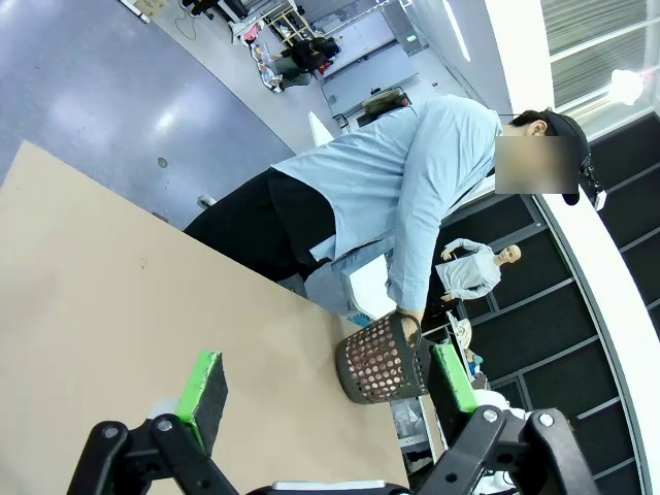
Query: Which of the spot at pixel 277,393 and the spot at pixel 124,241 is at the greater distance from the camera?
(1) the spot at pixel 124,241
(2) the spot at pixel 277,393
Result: (2) the spot at pixel 277,393
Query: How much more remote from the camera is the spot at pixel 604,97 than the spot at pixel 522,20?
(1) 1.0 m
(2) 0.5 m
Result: (1) 1.0 m
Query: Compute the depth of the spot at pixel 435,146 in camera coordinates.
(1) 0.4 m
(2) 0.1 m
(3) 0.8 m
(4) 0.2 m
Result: (3) 0.8 m
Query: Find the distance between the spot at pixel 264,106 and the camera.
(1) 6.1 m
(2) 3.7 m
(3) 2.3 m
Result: (2) 3.7 m
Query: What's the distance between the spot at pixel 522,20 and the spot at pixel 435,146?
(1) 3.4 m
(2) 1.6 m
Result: (1) 3.4 m
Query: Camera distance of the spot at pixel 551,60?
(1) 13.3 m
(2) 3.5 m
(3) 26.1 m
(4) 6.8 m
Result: (2) 3.5 m
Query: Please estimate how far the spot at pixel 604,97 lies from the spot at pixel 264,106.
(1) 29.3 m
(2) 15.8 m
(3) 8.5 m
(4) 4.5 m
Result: (4) 4.5 m
